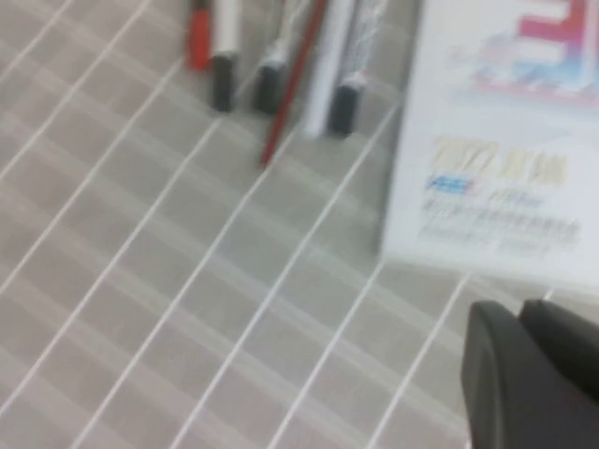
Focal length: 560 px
1. Need depth of the point at [543, 284] from the camera.
A. 27 in B. 14 in
B
2. The point at [578, 270] from the point at [394, 152], distance? Round it.
5 in
3. What depth would a depth sensor at the camera report for the point at [271, 323]?
A. 14 in B. 8 in
A
4. The point at [523, 186] is how far from the camera?
A. 3 in B. 8 in C. 5 in D. 14 in
D
5. Between the point at [253, 262] and the point at [523, 186], what's the distance?
A. 7 in B. 4 in
A
6. Can you measure the point at [271, 323] to the point at [543, 284]?
A. 7 in B. 11 in C. 20 in D. 34 in
A
